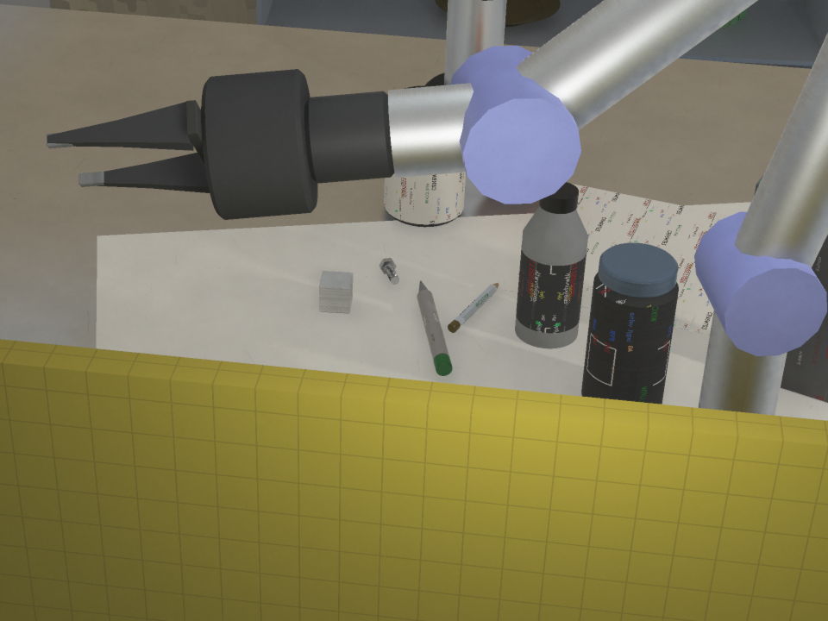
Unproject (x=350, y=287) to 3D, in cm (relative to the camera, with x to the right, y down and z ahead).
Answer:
(-5.2, -1.9, 129.0)

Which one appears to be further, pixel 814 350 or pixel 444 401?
pixel 814 350

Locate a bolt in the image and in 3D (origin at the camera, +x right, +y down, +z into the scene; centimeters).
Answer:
(389,270), at (-2.1, -3.4, 134.4)

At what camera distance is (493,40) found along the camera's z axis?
1551 millimetres

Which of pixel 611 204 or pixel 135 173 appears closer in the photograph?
pixel 135 173

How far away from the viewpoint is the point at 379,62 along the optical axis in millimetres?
1735

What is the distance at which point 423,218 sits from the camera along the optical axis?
4.654ft

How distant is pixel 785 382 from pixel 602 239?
25.7 centimetres

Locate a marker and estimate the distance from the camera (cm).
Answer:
(434, 331), 125.9 cm

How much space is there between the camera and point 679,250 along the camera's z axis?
1.41 m

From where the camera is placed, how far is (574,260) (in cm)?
122.8

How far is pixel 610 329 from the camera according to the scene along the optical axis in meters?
1.14

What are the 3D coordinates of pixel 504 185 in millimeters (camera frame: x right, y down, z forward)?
(52, -72, 896)

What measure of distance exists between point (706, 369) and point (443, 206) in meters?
0.41

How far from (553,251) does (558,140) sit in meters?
0.34

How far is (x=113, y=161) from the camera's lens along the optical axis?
4.974ft

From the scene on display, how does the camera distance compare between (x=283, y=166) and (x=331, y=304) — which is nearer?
(x=283, y=166)

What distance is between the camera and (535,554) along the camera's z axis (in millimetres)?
791

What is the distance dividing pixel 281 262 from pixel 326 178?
46.1cm
